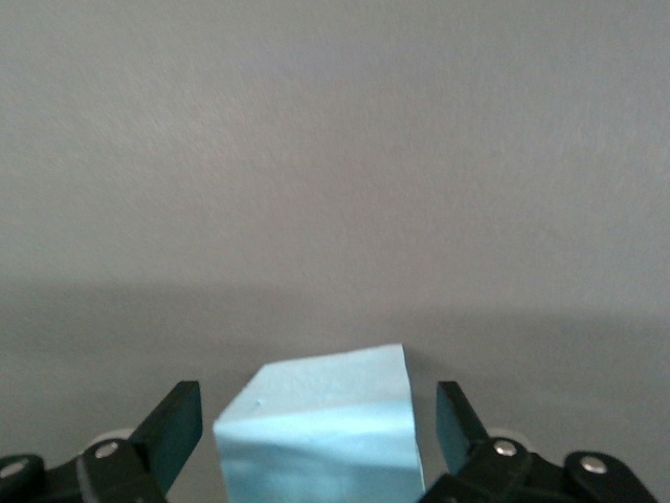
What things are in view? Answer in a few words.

Light blue block, two black gripper fingers, grey surface

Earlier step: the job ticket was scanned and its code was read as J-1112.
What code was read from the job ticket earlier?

The job ticket's code was J-1112.

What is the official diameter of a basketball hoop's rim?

18 inches (about 46 cm)

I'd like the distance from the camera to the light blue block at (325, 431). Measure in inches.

4.7 inches

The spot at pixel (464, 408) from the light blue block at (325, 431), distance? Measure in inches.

1.8 inches

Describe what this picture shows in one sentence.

A light blue block sits on a plain grey surface between the two black fingers of a gripper.

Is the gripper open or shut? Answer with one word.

Open

